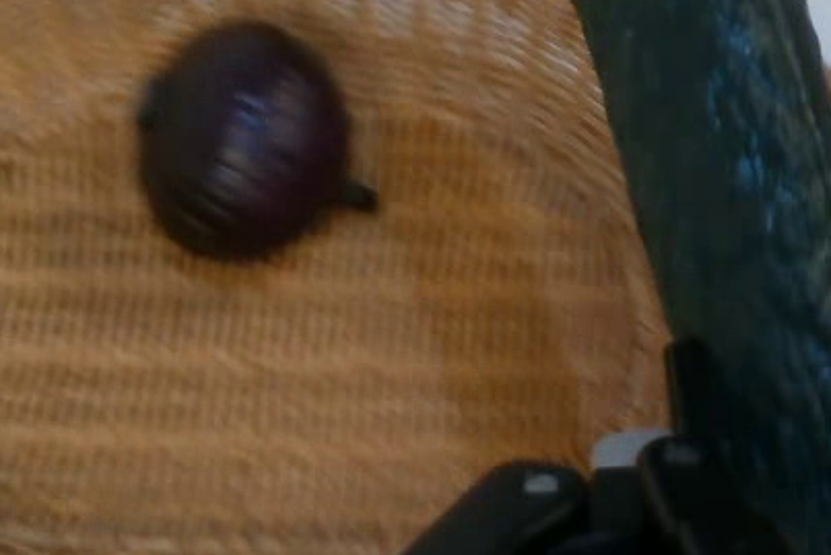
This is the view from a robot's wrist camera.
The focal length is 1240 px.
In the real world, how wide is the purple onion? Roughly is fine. 0.07 m
